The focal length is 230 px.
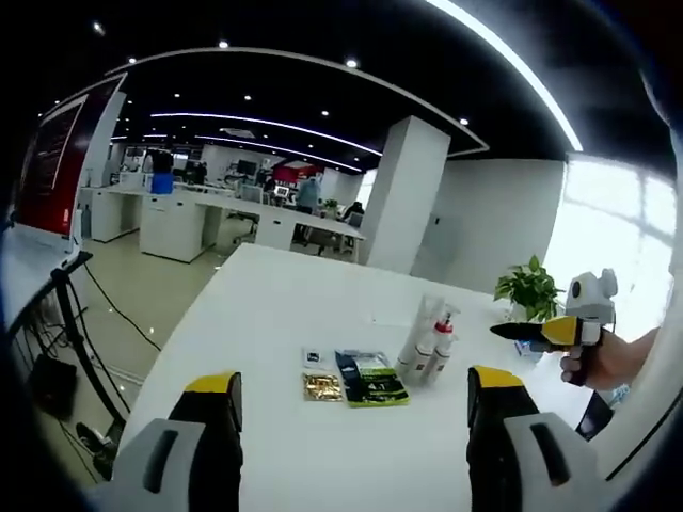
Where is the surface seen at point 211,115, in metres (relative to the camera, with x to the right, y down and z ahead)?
(-3.012, -3.341, 3.282)

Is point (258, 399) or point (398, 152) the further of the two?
point (398, 152)

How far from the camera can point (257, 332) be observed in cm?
43.1

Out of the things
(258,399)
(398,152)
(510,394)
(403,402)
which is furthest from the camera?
(398,152)

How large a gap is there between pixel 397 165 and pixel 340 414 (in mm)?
2835

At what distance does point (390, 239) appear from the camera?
2.914 meters

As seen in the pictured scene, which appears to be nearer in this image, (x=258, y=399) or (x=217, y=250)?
(x=258, y=399)

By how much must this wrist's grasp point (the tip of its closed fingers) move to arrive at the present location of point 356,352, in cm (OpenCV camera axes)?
(1.4, 12.6, 34.1)

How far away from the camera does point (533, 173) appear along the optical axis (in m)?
1.966

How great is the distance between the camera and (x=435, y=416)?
325 mm

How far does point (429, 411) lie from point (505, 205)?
3.016 metres

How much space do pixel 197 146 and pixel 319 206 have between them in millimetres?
4337

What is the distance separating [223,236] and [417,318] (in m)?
3.938

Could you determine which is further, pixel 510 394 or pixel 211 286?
pixel 211 286

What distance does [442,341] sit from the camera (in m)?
0.394

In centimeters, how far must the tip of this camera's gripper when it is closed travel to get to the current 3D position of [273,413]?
23.4

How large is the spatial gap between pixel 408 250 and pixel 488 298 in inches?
67.66

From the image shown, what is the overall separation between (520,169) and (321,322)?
3191mm

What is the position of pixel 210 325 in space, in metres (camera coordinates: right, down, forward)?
(-0.291, 0.114, 0.390)

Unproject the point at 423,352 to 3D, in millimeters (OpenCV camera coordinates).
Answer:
(130, 149, 379)

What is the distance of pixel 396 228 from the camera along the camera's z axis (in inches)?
113.58

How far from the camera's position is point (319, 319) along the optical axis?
0.565m

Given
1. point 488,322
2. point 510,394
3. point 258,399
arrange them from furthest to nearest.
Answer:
point 488,322 → point 258,399 → point 510,394

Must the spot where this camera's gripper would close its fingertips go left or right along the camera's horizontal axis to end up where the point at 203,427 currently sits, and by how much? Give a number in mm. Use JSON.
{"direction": "left", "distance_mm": 49}

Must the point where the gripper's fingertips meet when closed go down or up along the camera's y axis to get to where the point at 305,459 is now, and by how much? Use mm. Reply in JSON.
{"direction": "down", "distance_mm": 186}

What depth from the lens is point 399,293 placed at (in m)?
0.944

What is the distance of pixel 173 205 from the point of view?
178.7 centimetres
